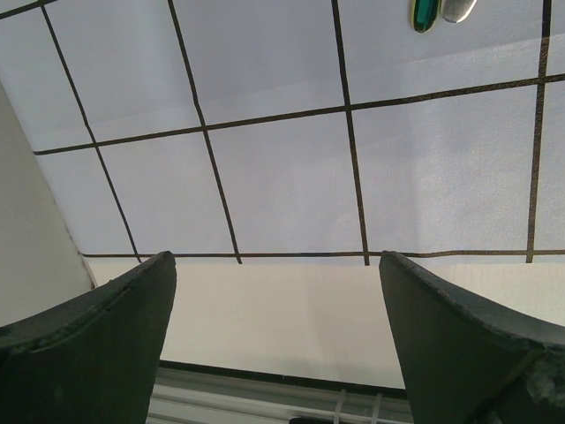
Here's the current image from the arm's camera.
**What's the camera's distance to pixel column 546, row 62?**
about 155 millimetres

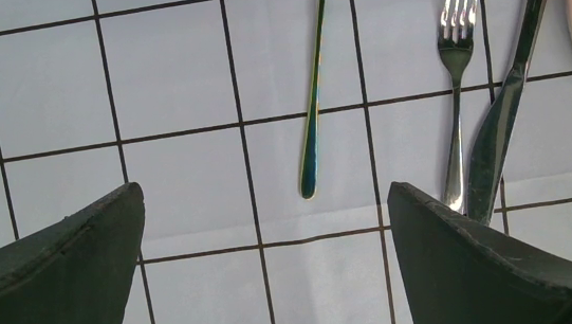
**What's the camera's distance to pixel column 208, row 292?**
about 313 millimetres

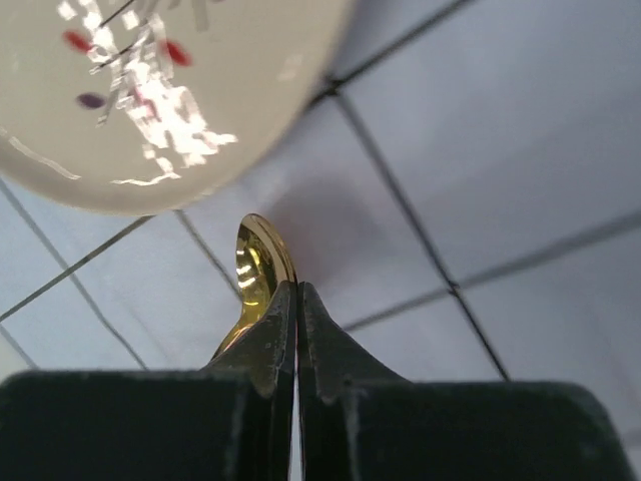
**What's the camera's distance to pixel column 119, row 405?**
about 30 millimetres

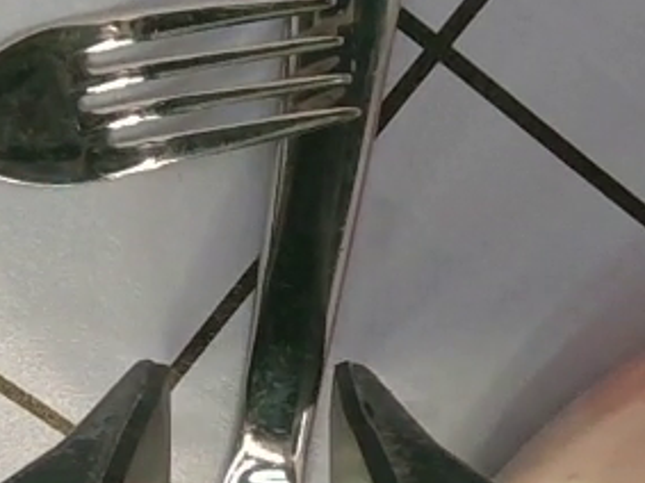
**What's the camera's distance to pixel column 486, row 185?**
about 150 millimetres

